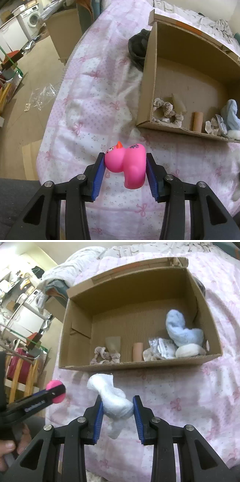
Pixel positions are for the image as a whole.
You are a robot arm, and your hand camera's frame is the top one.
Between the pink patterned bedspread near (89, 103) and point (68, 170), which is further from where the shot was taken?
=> The pink patterned bedspread near (89, 103) is the farther one.
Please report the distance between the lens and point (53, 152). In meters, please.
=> It's roughly 0.184 m from the lens.
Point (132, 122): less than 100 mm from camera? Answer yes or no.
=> no
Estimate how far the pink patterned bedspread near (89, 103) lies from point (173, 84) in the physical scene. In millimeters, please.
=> 184 mm or so.
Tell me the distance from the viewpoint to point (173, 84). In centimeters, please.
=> The depth is 22.5 cm.
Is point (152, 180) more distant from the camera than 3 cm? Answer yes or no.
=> yes
